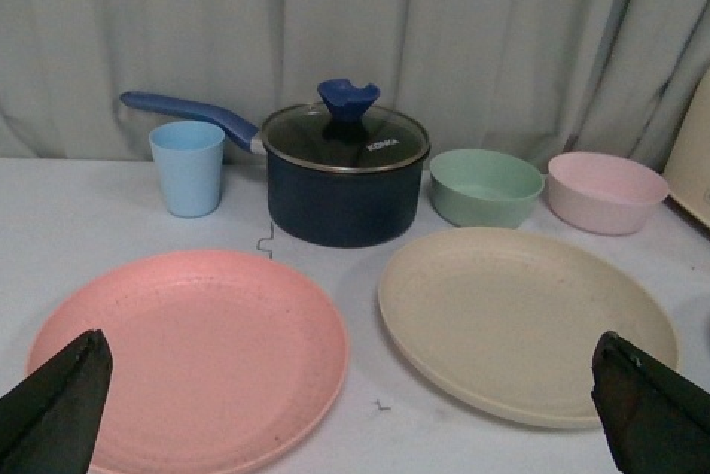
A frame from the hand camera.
- moving the gripper 100 millimetres forward: do the fingertips end up past the pink plate seen at [228, 343]?
- no
- Which way do you shift the gripper sideways to widen the gap between it and the beige plate seen at [499, 313]?
- left
- Does the pink plate seen at [228, 343] appear to the left or to the right of the beige plate seen at [499, 313] in the frame?
- left
